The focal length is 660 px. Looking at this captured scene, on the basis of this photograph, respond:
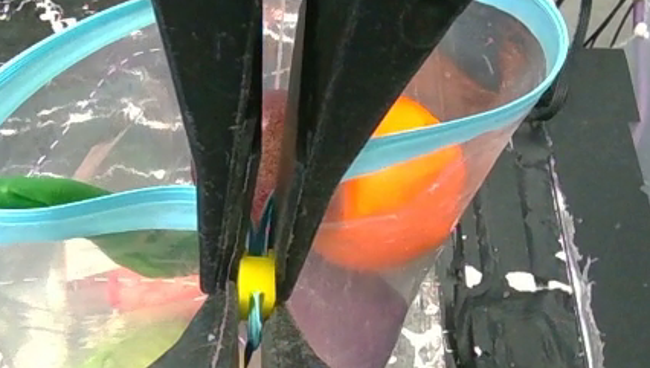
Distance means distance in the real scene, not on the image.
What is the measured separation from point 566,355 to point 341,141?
310 mm

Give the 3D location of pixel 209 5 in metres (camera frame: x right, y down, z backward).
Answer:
(-0.017, -0.026, -0.097)

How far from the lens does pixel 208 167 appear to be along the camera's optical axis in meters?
0.121

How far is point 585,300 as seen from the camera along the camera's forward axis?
0.395 metres

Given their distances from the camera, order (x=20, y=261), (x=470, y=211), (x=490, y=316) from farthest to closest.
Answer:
(x=470, y=211)
(x=490, y=316)
(x=20, y=261)

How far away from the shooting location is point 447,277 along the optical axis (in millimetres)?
405

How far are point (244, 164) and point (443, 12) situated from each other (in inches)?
1.75

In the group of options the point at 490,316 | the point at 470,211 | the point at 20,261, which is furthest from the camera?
the point at 470,211

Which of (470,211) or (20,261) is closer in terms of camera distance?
(20,261)

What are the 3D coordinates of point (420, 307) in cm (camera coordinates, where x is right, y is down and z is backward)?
(5.5, 7.3, -39.0)

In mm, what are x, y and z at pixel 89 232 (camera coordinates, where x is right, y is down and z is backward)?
(-54, 11, -147)

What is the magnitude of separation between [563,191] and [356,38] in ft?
1.180

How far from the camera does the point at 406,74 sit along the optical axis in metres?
0.110

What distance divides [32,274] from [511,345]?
29.5 cm

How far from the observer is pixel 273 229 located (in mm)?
144

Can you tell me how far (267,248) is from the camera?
0.148 metres

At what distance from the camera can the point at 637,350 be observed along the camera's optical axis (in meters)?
0.378

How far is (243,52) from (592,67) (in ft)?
1.420

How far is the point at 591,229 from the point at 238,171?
0.345m

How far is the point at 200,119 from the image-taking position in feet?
0.371

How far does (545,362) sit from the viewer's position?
0.377 meters
